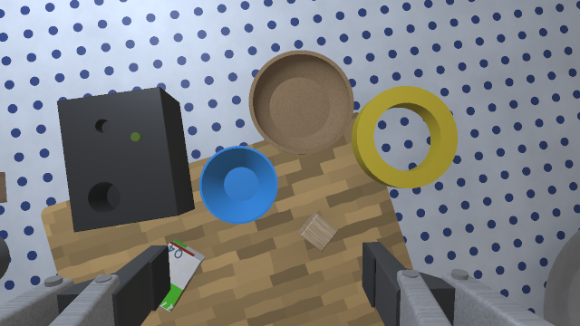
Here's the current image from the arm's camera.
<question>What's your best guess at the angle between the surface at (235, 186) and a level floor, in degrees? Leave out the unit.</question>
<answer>0</answer>
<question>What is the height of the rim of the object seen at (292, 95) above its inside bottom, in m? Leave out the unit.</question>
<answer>0.026</answer>
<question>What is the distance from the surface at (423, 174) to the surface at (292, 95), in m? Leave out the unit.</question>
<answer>0.171</answer>
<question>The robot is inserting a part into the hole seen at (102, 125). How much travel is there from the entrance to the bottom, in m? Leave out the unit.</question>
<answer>0.012</answer>
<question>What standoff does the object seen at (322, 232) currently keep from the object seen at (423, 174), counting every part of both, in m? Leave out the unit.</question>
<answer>0.072</answer>
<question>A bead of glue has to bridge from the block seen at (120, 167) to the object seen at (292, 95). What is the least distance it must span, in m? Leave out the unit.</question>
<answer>0.079</answer>
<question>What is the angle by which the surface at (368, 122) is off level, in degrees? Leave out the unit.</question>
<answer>0</answer>
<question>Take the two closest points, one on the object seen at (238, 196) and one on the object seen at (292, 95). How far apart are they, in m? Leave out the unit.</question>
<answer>0.013</answer>
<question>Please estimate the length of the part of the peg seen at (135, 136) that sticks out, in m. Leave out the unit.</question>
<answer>0.006</answer>
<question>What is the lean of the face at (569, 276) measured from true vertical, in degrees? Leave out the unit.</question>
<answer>71</answer>
